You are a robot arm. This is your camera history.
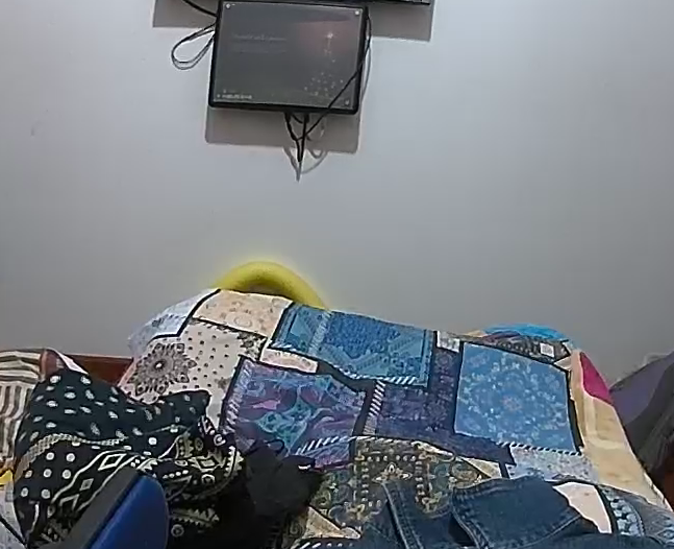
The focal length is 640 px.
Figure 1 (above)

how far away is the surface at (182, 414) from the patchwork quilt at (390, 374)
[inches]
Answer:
15 in
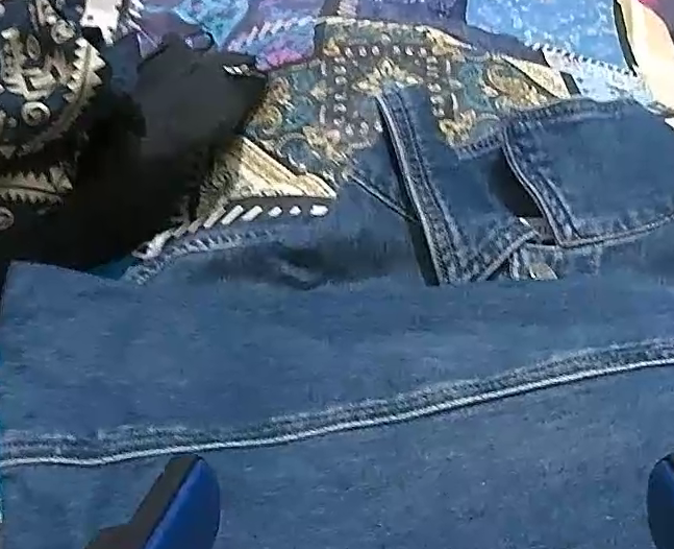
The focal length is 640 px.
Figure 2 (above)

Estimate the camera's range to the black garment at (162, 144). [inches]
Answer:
13 in
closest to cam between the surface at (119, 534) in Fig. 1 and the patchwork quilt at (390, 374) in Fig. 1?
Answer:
the surface at (119, 534) in Fig. 1
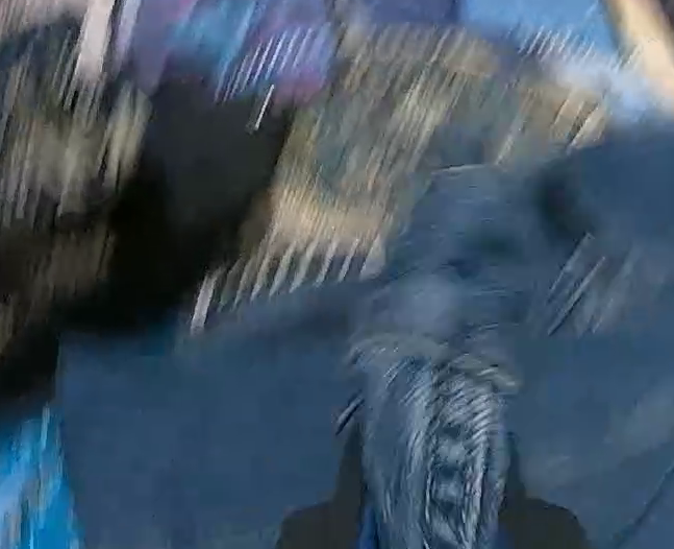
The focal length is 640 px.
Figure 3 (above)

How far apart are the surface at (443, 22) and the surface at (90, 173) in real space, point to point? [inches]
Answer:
18 in
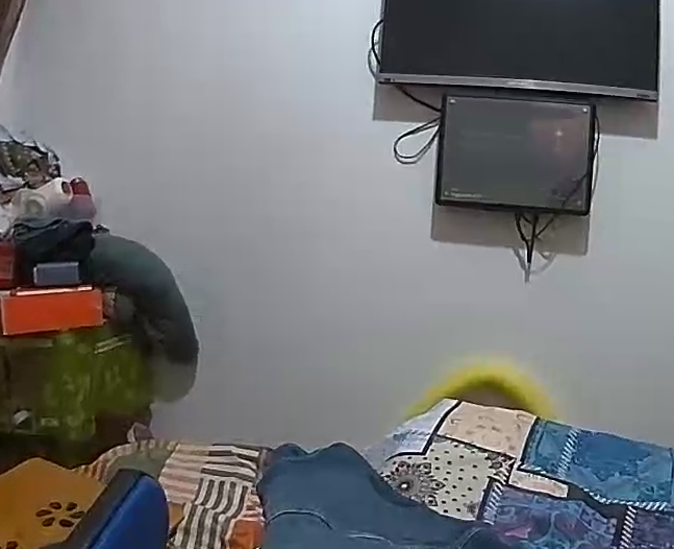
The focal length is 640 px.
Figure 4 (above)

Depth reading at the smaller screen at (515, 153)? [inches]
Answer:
60 in
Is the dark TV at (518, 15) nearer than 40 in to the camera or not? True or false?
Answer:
false
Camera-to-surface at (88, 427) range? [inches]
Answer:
61 in
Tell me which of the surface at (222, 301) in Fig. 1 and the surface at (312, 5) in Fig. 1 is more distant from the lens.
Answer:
the surface at (312, 5) in Fig. 1
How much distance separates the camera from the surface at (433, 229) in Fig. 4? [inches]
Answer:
66 in
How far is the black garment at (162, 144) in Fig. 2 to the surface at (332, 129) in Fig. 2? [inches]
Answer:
4 in
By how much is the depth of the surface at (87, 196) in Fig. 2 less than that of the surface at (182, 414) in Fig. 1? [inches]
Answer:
15 in
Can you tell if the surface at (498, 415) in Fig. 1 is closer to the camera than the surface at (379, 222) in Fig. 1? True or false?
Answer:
true
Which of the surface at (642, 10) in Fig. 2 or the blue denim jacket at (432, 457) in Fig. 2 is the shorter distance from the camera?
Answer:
the blue denim jacket at (432, 457) in Fig. 2
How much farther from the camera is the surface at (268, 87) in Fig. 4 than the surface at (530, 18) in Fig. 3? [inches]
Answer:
46 in
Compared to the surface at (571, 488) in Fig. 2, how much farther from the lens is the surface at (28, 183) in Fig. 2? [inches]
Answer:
4 in
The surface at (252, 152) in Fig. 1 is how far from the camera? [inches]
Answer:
67 in
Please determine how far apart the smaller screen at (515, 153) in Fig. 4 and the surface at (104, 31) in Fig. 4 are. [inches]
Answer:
54 in
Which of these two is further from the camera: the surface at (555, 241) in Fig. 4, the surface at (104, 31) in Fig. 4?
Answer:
the surface at (104, 31) in Fig. 4
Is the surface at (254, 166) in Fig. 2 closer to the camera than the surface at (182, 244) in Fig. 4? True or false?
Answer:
true
